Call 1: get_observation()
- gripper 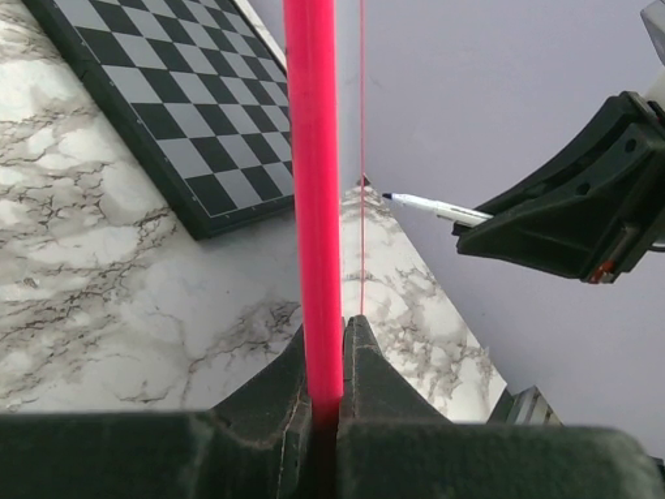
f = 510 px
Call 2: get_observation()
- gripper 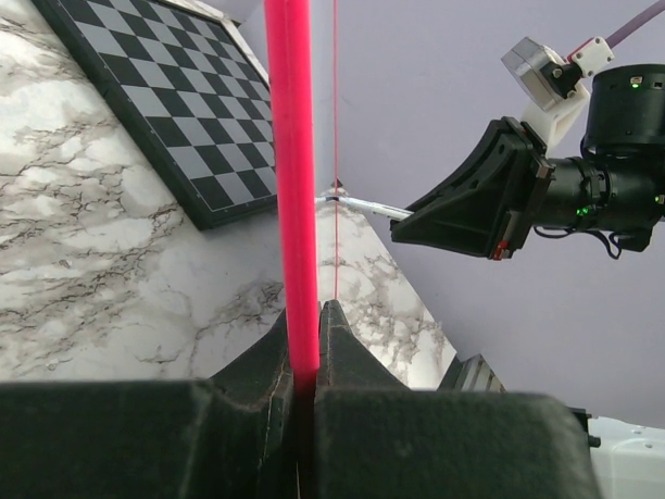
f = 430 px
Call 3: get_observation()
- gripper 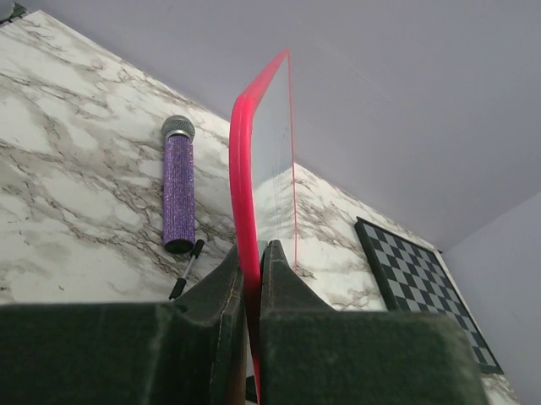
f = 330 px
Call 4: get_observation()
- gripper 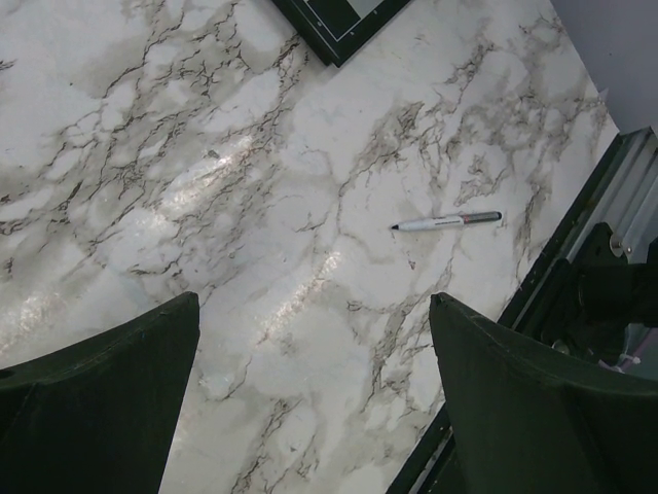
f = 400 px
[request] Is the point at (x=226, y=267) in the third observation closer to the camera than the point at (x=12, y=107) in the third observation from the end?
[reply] yes
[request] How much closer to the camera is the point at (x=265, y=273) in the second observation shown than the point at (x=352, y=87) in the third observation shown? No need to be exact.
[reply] 10in
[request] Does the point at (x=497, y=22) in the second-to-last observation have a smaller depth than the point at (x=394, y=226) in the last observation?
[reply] no
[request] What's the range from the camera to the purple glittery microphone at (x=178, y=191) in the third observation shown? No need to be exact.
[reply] 17in
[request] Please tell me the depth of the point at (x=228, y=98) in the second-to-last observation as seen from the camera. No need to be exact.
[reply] 27in
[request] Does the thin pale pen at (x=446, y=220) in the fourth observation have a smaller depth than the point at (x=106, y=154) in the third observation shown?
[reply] yes
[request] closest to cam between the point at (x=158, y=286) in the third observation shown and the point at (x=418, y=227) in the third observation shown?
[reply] the point at (x=158, y=286) in the third observation shown
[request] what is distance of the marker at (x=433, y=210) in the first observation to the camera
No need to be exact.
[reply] 12in
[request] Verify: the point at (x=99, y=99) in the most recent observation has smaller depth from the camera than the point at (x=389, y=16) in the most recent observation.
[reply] yes
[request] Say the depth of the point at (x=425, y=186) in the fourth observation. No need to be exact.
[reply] 14in
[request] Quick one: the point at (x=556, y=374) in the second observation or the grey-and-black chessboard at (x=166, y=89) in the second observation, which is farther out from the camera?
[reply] the point at (x=556, y=374) in the second observation
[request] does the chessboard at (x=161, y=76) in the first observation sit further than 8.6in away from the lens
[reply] yes
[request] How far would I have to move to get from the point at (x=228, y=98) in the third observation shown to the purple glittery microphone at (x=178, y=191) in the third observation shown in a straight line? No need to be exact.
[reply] 13in
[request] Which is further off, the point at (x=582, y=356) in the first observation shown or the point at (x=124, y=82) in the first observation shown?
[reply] the point at (x=582, y=356) in the first observation shown
